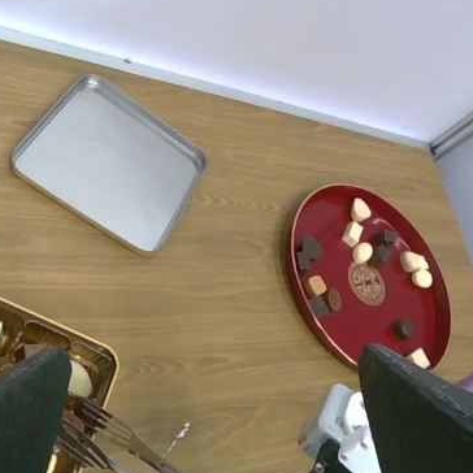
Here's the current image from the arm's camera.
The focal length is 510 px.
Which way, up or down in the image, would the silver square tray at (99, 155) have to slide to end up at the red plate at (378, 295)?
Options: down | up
down
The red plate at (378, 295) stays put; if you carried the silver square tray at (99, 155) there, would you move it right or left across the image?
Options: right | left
right
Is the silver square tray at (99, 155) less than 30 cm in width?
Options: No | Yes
Yes
